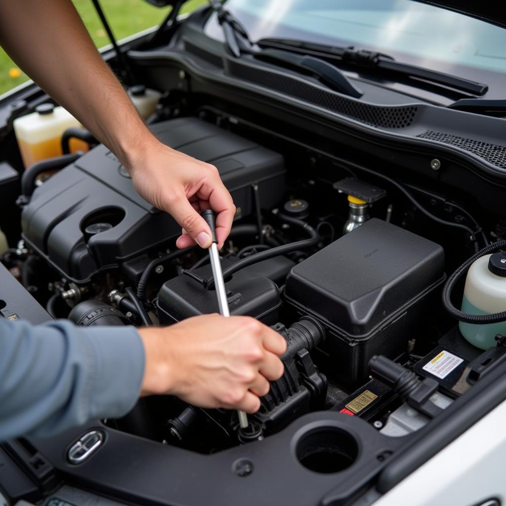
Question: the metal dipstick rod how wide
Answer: Approx. 0.01 m.

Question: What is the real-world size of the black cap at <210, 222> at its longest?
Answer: Approx. 0.06 m.

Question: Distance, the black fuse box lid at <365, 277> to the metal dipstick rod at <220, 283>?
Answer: Approx. 0.23 m.

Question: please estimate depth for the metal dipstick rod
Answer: Approx. 1.29 m.

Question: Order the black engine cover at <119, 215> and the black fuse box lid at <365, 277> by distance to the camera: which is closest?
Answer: The black fuse box lid.

